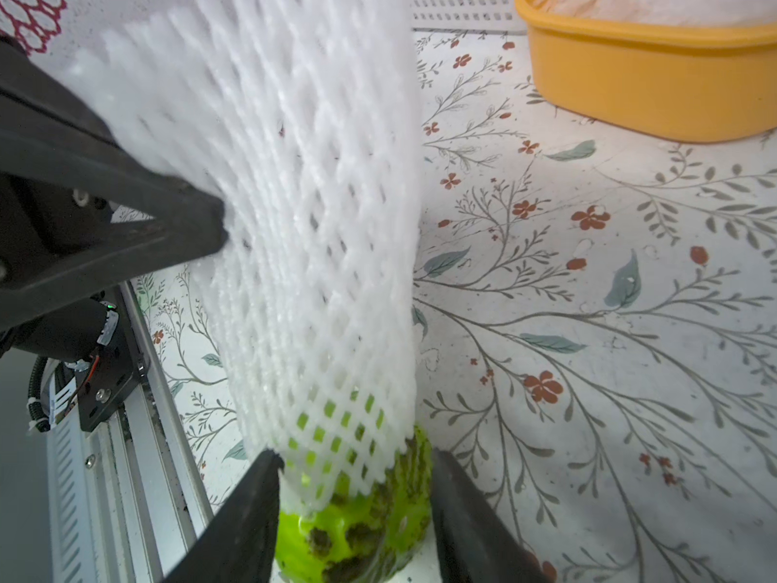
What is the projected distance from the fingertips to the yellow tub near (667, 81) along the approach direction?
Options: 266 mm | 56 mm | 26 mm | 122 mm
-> 122 mm
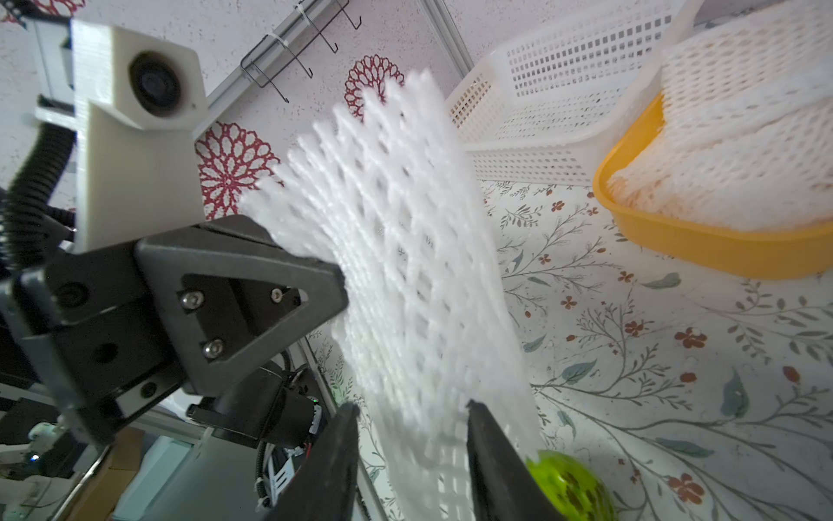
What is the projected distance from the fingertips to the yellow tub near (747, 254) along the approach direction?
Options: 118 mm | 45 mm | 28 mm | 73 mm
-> 118 mm
